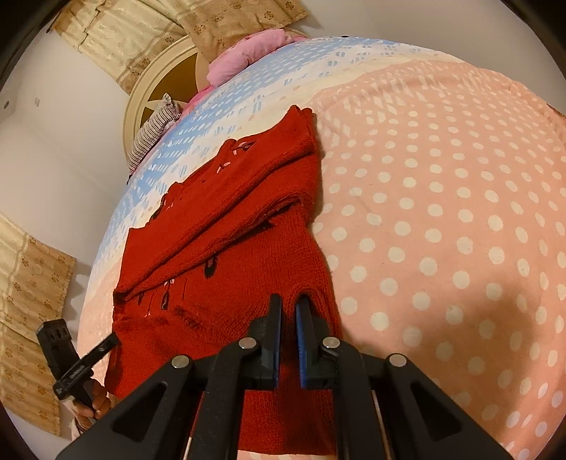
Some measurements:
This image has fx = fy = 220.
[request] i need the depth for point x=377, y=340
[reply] Close to 8.8 centimeters.
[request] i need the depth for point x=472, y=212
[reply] Close to 8.7 centimeters.
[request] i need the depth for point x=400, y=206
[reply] Close to 11.5 centimeters.
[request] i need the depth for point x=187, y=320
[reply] Close to 15.9 centimeters.
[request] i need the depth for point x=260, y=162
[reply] Close to 19.9 centimeters.
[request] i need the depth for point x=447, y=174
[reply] Close to 10.6 centimeters.
